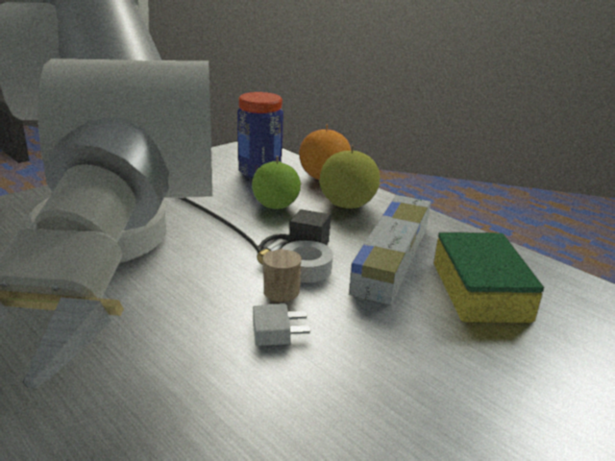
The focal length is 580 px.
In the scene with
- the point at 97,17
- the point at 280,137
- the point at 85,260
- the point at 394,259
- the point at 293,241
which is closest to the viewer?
the point at 85,260

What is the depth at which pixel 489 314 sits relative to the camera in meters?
0.538

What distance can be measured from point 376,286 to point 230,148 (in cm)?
47.6

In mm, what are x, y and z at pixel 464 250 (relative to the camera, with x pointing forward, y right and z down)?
(586, 158, 20)

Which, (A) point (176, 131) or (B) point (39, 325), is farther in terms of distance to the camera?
(B) point (39, 325)

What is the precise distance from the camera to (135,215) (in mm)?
436

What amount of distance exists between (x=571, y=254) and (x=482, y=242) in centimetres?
229.9

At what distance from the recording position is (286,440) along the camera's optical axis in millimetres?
407

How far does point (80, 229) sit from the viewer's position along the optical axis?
1.236 feet

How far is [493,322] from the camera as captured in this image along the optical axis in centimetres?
54.3

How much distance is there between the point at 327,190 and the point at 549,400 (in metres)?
0.373

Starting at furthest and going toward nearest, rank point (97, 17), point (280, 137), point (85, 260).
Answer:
point (280, 137) > point (97, 17) > point (85, 260)

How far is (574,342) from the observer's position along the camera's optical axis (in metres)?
0.523

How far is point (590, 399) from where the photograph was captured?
45.8cm

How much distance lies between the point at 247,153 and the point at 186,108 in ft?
1.293

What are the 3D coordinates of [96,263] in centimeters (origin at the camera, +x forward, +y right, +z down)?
(35.8, -13.0, 2.0)

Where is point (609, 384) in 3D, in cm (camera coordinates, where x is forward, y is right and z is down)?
(47.4, 24.6, 12.6)

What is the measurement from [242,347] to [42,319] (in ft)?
0.600

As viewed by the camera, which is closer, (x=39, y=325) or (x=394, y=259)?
(x=39, y=325)

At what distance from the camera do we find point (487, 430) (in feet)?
1.388

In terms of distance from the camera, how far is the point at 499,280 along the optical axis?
535 millimetres

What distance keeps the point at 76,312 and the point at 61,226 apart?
7.2 centimetres

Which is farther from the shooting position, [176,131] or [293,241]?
[293,241]
